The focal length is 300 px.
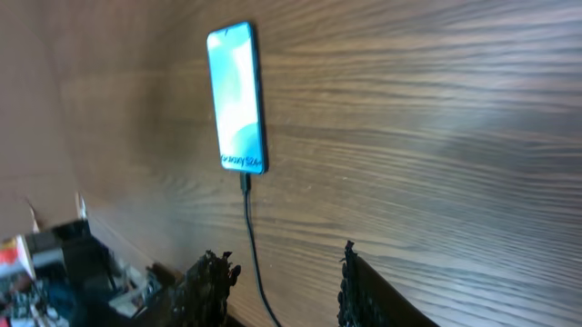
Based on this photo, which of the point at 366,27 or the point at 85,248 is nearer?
the point at 366,27

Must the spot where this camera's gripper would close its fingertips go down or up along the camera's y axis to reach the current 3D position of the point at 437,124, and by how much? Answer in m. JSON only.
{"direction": "up", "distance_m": 0.061}

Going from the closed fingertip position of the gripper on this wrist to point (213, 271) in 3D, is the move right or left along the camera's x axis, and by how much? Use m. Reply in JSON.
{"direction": "left", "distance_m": 0.020}

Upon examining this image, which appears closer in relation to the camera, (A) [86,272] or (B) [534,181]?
(B) [534,181]

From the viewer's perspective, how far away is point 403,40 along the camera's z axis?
0.211 meters

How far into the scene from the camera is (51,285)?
9.695ft

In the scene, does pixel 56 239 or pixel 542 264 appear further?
pixel 56 239

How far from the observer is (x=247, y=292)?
0.402 meters

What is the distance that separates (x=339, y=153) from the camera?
264 mm

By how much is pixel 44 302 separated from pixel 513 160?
3.966m

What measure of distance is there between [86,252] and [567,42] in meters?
4.037

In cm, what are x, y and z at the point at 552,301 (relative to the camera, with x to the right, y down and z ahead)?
(16.9, 8.9, 18.7)

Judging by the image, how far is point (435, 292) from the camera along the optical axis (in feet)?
0.769

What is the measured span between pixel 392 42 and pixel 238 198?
24.8cm

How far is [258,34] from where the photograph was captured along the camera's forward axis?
11.64 inches

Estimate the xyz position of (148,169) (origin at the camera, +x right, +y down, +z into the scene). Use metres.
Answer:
(-0.247, 0.013, 0.520)

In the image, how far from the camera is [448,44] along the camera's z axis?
19.4 centimetres

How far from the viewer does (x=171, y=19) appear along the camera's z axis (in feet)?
1.259

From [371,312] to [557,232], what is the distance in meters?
0.183

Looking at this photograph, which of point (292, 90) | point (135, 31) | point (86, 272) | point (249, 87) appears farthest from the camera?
point (86, 272)

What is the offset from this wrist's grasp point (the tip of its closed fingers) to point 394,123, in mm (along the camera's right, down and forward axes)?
(82, -64, 133)

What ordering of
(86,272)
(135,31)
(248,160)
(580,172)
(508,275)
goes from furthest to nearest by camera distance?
1. (86,272)
2. (135,31)
3. (248,160)
4. (508,275)
5. (580,172)

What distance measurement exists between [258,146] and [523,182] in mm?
226

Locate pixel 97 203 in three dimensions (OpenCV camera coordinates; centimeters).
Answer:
(-49.4, 10.7, 75.9)

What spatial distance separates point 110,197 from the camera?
26.89 inches

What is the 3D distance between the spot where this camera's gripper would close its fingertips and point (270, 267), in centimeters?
28.3

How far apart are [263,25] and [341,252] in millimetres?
235
